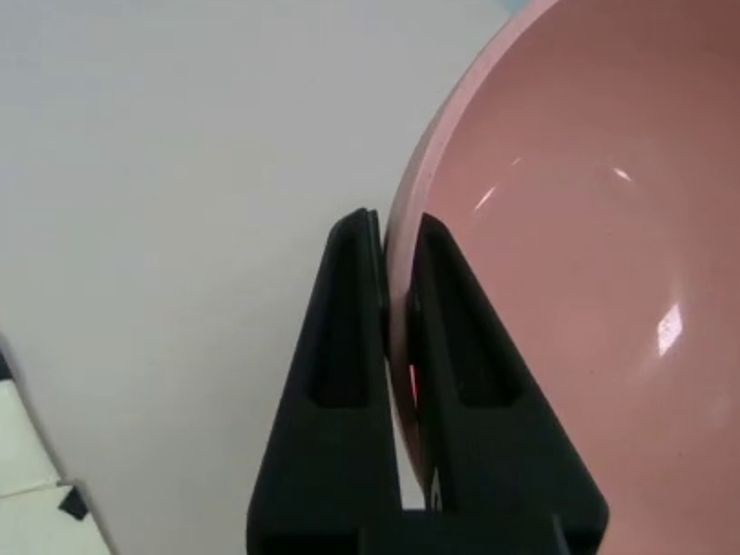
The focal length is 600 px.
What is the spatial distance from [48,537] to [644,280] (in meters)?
0.244

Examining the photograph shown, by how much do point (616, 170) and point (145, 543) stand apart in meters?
0.240

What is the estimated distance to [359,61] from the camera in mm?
509

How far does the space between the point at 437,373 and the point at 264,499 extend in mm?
29

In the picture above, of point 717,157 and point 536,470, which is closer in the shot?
point 536,470

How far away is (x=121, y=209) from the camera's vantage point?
13.66 inches

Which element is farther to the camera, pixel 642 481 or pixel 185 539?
pixel 185 539

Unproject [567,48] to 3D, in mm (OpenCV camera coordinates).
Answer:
(45, -52, 136)

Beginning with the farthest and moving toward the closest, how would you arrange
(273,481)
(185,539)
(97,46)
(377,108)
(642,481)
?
(377,108)
(97,46)
(185,539)
(642,481)
(273,481)

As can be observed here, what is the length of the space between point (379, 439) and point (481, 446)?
13mm

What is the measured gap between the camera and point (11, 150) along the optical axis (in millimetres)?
343

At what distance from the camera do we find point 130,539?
0.845 ft

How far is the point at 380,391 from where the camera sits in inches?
3.18

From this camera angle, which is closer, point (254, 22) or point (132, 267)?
point (132, 267)

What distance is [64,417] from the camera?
0.275 m

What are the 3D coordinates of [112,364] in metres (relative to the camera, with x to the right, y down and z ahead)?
(-0.130, 0.044, 0.296)

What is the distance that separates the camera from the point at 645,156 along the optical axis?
0.164m

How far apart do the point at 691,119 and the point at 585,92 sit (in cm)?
3.2

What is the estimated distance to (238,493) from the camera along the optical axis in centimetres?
28.4

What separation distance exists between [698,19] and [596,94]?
0.026 meters

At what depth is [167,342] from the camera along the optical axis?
1.026ft

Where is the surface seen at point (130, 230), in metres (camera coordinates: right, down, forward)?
(-0.140, -0.027, 0.341)

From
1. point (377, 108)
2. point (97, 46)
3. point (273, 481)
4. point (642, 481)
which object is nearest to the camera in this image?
point (273, 481)
